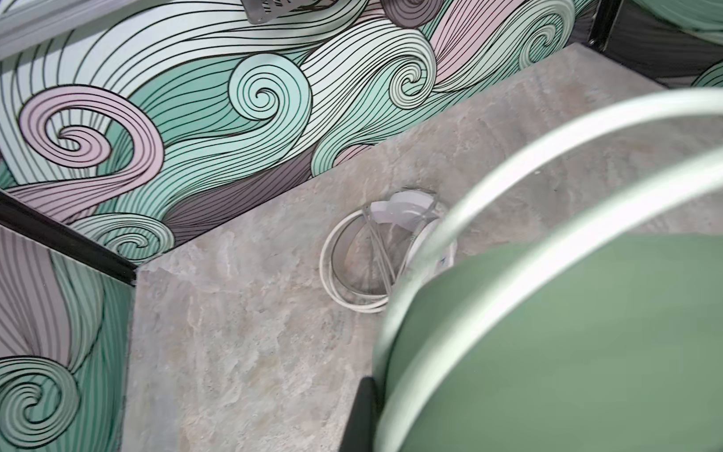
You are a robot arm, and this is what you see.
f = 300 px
From the viewpoint of this photo, pixel <266, 129> is 60 centimeters away.
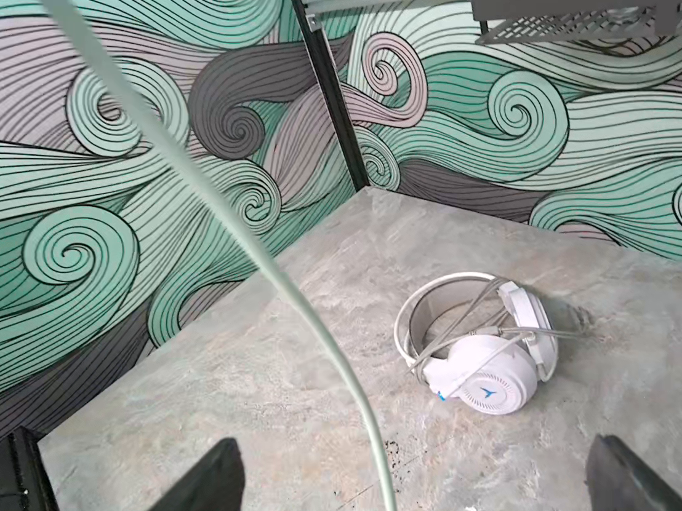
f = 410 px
From the viewpoint of this photo, pixel <90, 209> is 74 centimeters away.
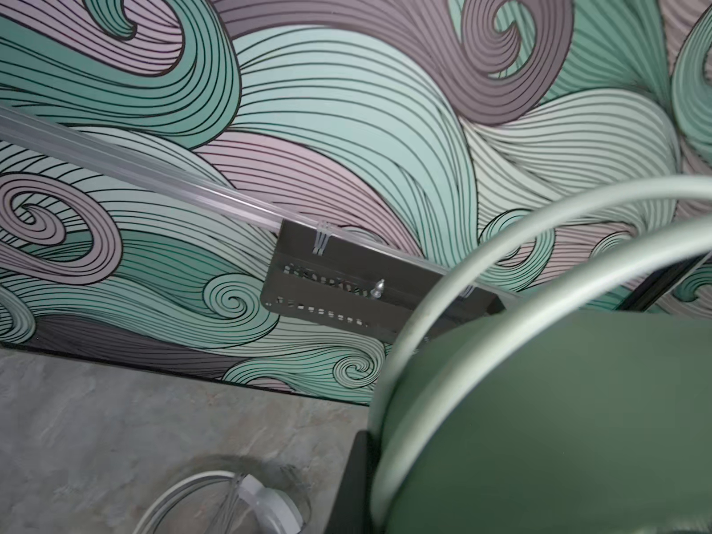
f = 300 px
From the viewpoint of this photo, pixel <261, 175> is 46 centimeters away.
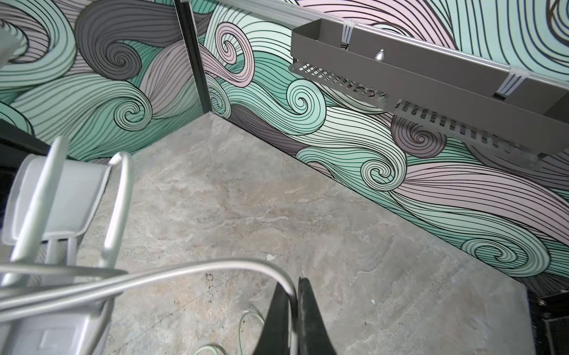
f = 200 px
From the viewpoint of this photo, pixel <55, 118> is 51 centimeters away.
